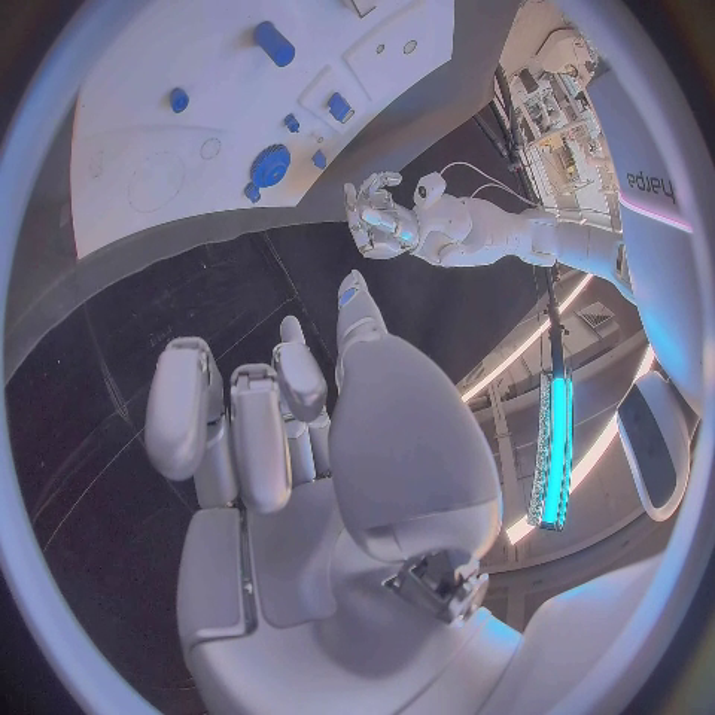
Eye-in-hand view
Find the distance between point (453, 371) and the camera. Roughly is fine. Tell me briefly. Its depth is about 48 inches.
What's farther from the viewpoint: point (306, 152) or point (300, 292)? Tell me briefly. It would be point (300, 292).
Find out if point (253, 179) is farther than 20 inches from the camera no
Looking at this photo, what's the depth of point (312, 170)? Roughly is fine. Tell me briefly. I'd say 12 inches.
Tell me how far into the scene point (325, 160) sits, measured from the camera. Roughly is fine. Tell me briefly. It's about 11 inches away.
